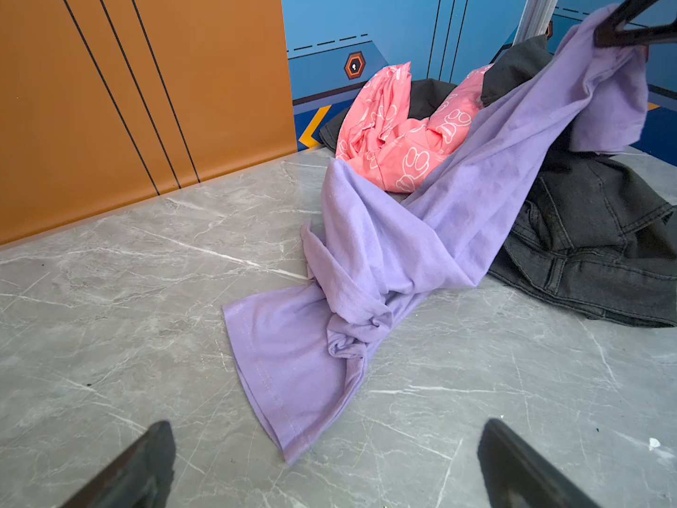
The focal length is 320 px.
What's the spatial distance between the point at (644, 79) and the point at (46, 74)? Use inches. Answer in a sentence.
Going straight from the point at (644, 79) to the point at (46, 74) covers 26.4 in.
How far into the scene is the point at (31, 450), counting from the camera? Use inches. Answer in a sentence.
From the lens, the point at (31, 450) is about 11.1 in away.
How far back from the point at (644, 79) is the point at (46, 74) along the optical axis? Use inches. Answer in a sentence.
Taking the point at (644, 79) as the reference, the point at (46, 74) is farther away by 4.3 in.
what is distance of the point at (193, 274) to the camera
Use inches. Answer in a sentence.
The picture puts the point at (193, 274) at a depth of 16.5 in.
What's the depth to the point at (540, 398)? Use inches. Answer in a sentence.
Relative to the camera, the point at (540, 398) sits at a depth of 12.2 in.
Looking at this photo, what's the depth of the point at (388, 487)? Use inches. Answer in a sentence.
Looking through the camera, the point at (388, 487) is about 10.4 in away.
